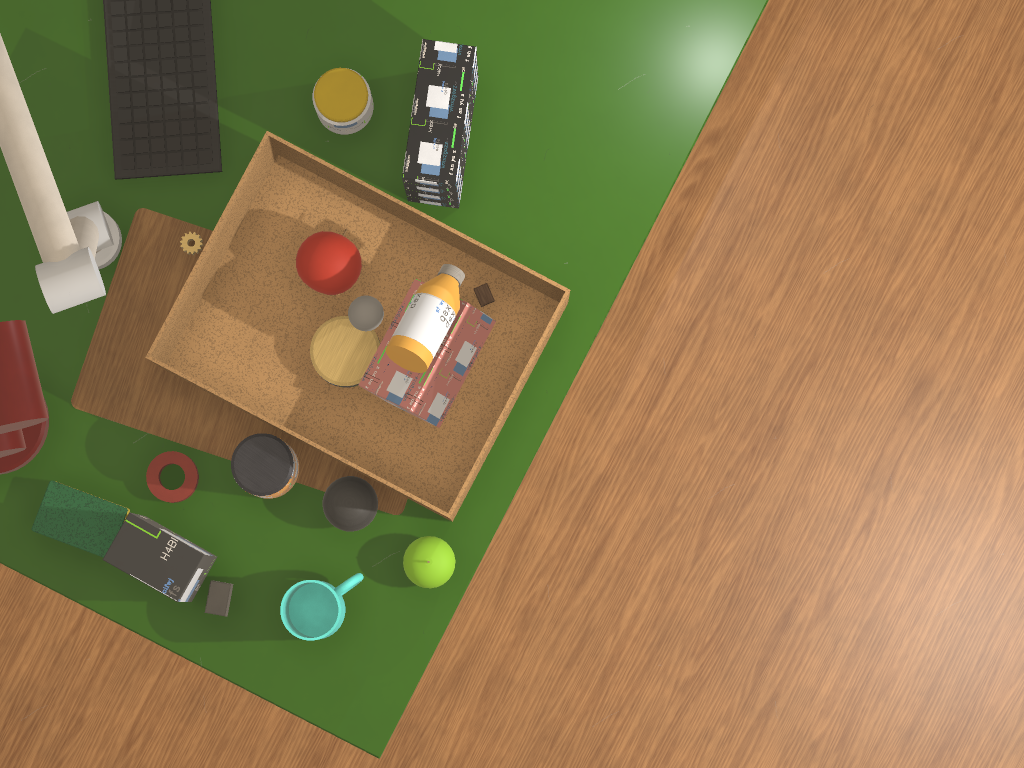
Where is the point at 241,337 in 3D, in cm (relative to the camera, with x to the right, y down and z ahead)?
(-32.8, -5.6, 400.8)

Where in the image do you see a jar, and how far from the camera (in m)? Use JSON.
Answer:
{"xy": [343, 101], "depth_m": 3.931}

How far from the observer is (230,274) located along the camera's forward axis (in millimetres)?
4014

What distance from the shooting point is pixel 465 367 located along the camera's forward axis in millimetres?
3947

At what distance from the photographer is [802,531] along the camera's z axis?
4.66 m

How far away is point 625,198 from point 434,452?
0.39m

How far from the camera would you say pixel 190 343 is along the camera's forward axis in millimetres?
4008

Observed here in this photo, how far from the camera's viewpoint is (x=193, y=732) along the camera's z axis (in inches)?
182.59

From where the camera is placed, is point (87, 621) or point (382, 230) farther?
point (87, 621)

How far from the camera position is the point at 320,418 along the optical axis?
13.130 feet

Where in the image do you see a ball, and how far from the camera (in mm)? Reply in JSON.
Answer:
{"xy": [365, 313], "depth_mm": 3937}

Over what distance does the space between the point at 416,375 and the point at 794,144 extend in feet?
3.25

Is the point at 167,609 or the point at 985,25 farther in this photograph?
the point at 985,25

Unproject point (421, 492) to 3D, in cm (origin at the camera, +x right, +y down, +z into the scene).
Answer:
(-10.9, 13.1, 399.6)

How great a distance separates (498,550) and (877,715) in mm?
580

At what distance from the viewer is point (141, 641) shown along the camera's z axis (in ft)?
15.24

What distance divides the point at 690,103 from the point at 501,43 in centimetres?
24.2

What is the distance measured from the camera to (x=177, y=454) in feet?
13.07
